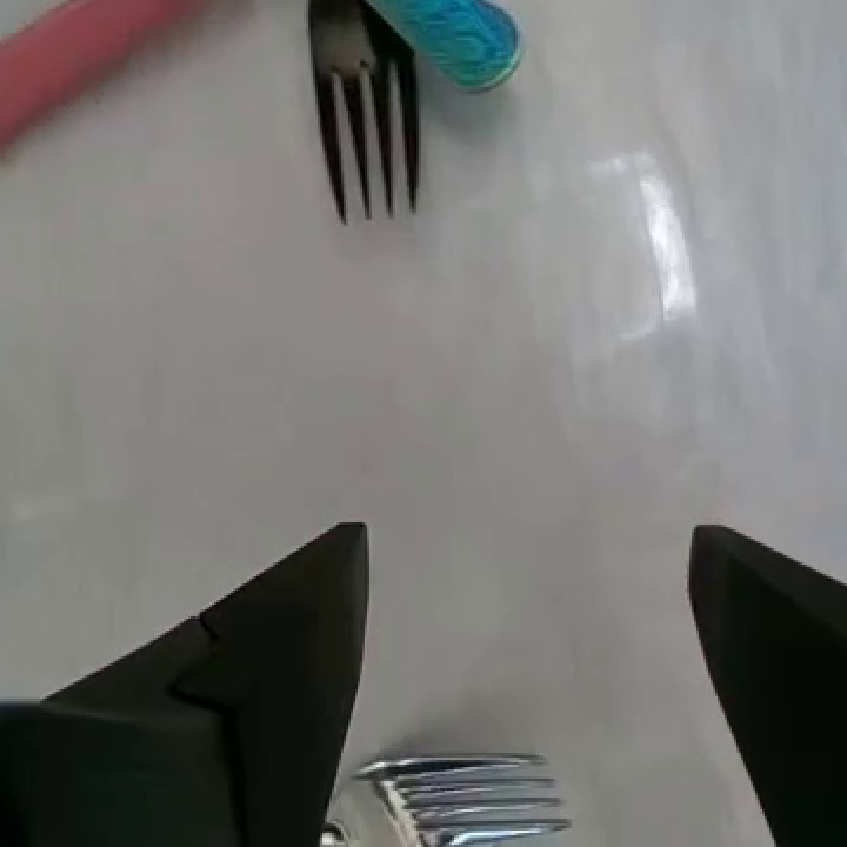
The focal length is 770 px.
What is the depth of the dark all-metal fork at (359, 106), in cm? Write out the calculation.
Actual span ≈ 2.5 cm
Edge pixels: (319, 111), (417, 101)
Span in the image = √((417 − 319)² + (111 − 101)²) = 99 px
Distance = focal length × actual span / span in the image = 770 × 2.5 / 99 = 19.4 cm
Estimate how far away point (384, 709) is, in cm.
20.6
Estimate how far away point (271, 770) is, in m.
0.067
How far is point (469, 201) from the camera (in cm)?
19.6
